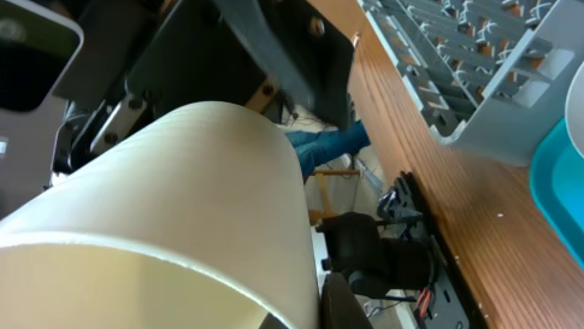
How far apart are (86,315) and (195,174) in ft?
0.181

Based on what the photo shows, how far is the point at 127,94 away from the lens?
161mm

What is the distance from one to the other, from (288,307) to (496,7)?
0.493 metres

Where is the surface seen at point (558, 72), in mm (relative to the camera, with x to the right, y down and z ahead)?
(228, -78, 316)

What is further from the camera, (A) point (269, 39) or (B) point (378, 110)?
(B) point (378, 110)

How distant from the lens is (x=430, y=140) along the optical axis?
55.6 cm

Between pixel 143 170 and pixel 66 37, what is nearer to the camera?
pixel 143 170

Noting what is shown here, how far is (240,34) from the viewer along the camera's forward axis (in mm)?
114

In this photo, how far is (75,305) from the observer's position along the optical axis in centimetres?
9.8

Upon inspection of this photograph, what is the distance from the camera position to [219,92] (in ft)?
0.557

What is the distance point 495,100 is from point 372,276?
0.737 feet

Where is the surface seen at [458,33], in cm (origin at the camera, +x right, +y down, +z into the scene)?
(21.6, -17.1, 48.8)

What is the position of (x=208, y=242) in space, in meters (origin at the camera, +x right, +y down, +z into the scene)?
(-0.013, 0.012, 0.062)

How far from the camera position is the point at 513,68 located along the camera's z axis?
0.311m

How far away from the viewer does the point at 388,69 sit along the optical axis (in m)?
0.706

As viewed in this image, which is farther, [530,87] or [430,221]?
[430,221]

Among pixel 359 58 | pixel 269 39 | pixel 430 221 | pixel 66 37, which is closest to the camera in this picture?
pixel 269 39

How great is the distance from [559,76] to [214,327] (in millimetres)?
345

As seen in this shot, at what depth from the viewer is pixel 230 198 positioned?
73mm

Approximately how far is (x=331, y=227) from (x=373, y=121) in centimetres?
34.0

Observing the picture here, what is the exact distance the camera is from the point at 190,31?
0.485 ft

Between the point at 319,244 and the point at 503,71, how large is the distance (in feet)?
0.836

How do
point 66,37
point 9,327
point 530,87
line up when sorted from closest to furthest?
point 9,327 < point 66,37 < point 530,87
